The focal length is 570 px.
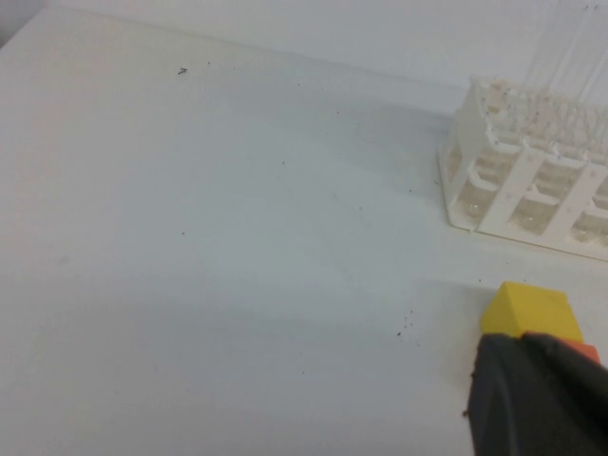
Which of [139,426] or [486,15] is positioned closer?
[139,426]

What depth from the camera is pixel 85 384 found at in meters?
0.266

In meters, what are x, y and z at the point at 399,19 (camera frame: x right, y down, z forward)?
(0.107, -0.229, 0.612)

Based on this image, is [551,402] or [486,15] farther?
[486,15]

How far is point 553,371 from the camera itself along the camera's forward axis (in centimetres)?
9.5

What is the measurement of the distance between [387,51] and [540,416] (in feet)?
1.980

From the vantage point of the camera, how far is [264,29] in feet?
2.093

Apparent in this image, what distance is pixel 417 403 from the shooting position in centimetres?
28.8

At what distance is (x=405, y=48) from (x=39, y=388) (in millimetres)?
515

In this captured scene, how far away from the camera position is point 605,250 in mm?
431

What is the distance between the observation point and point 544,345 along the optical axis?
107 millimetres

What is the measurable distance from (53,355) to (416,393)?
0.585 ft

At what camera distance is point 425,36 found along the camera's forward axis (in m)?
0.621

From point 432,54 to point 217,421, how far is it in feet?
1.639

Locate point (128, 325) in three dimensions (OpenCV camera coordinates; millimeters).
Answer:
(-87, 46, 297)

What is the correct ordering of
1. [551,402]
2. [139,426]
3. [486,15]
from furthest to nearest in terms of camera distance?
[486,15] → [139,426] → [551,402]

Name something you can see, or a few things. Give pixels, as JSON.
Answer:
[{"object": "yellow-and-orange block", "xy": [528, 305]}, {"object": "rack", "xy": [519, 180]}]

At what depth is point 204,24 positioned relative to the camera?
0.643 m
